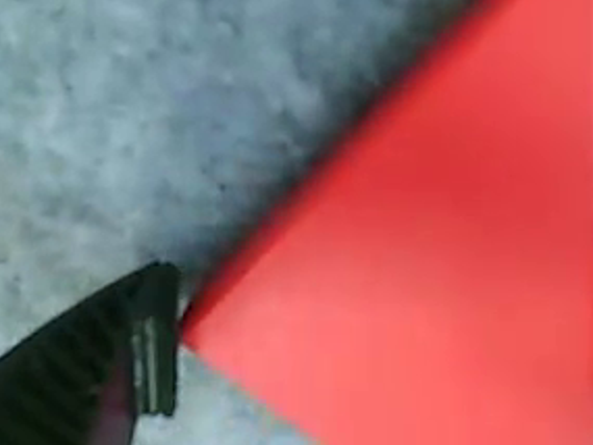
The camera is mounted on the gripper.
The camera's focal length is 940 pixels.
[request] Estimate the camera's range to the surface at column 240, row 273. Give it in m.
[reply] about 0.103 m
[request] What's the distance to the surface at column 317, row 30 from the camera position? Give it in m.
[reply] about 0.093 m
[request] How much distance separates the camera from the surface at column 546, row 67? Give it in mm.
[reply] about 83 mm
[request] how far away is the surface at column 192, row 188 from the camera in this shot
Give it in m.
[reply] about 0.105 m
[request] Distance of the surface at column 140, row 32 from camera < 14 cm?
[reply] yes
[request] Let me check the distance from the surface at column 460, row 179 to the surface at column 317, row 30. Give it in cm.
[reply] about 2.0 cm
